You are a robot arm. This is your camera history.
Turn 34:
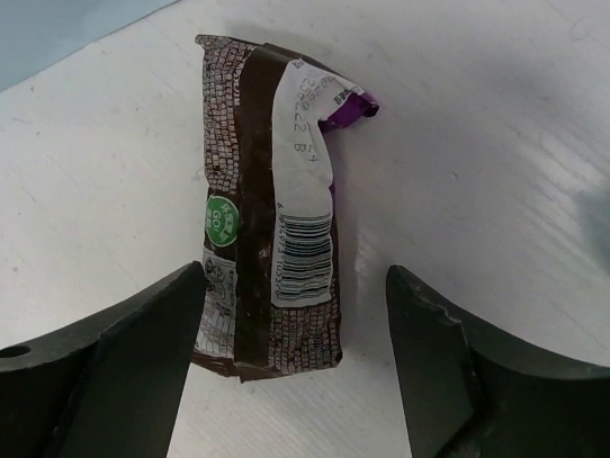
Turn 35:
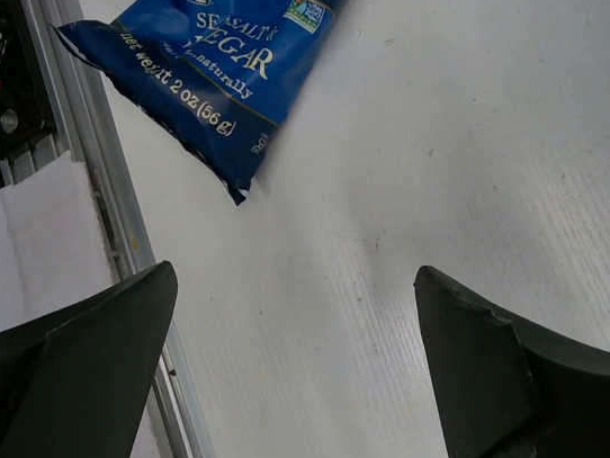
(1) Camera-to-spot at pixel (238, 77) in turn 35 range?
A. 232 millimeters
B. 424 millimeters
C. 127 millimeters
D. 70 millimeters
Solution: A.
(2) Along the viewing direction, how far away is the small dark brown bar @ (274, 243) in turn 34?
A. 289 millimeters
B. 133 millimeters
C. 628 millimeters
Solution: B.
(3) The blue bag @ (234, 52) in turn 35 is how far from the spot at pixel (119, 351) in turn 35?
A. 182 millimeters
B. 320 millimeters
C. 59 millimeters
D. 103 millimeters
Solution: A.
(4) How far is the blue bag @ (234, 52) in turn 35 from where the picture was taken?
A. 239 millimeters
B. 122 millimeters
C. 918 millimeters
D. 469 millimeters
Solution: A.
